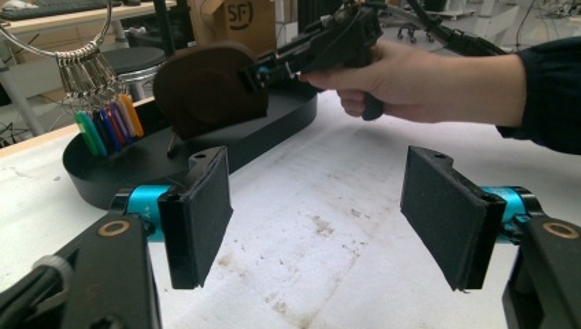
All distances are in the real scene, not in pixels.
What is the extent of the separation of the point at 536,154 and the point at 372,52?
0.650ft

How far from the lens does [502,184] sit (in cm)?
26.2

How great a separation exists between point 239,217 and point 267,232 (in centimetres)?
2.9

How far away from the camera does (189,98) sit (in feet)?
0.948

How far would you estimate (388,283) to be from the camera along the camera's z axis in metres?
0.188

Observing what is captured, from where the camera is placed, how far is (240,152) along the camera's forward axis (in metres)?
0.284

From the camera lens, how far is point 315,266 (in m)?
0.200

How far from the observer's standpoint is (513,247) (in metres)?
0.207

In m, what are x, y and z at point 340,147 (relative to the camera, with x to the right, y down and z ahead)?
(0.053, -0.018, 0.320)

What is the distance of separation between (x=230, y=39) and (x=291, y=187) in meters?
2.468

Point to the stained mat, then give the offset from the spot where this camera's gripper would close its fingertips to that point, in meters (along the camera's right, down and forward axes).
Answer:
(329,226), offset (0.020, 0.046, 0.117)

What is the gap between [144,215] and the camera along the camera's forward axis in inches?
3.23

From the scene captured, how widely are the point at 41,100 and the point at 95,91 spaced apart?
231.5 centimetres

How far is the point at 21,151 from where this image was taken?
33.1cm

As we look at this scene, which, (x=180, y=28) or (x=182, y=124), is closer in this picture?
(x=182, y=124)

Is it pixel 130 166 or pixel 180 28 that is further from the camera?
pixel 180 28

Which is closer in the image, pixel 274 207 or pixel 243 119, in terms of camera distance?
pixel 274 207

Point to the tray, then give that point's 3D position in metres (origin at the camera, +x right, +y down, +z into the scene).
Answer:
(136,165), at (-0.157, 0.001, 0.301)

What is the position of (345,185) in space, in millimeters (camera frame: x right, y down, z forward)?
(50, 19, 267)
